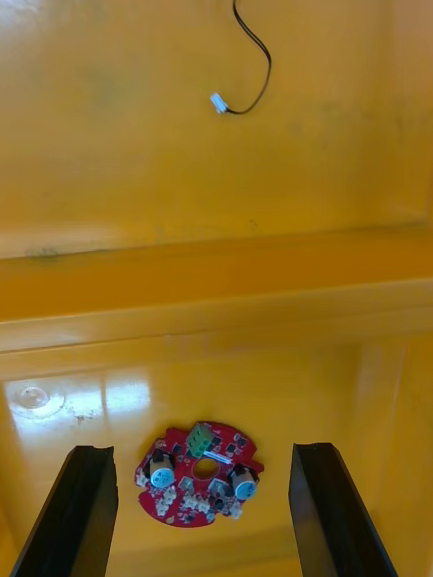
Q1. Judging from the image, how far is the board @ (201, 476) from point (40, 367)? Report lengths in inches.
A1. approx. 6.8 in

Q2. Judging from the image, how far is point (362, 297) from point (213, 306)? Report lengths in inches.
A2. approx. 2.7 in

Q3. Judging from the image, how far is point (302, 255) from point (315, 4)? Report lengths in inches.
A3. approx. 4.8 in

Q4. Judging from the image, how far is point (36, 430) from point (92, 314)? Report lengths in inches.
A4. approx. 6.0 in

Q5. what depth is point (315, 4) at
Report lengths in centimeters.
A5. approx. 18.2 cm

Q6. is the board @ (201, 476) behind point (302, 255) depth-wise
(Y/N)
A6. Y

